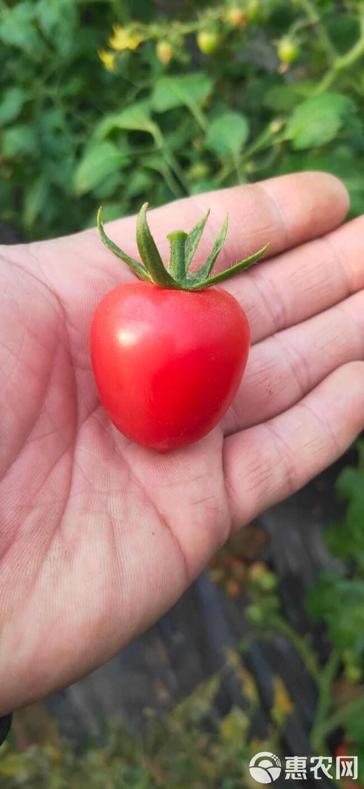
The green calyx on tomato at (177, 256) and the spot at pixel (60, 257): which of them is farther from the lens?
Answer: The spot at pixel (60, 257).
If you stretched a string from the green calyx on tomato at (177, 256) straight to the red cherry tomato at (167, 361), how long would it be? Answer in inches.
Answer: Around 1.0 inches.
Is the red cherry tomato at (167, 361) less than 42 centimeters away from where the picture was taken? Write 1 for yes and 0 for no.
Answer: 1
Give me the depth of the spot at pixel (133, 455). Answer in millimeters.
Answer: Around 245 millimeters.
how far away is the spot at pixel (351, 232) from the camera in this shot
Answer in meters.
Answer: Around 0.282 meters.
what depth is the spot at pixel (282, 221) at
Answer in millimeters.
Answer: Around 277 millimeters.
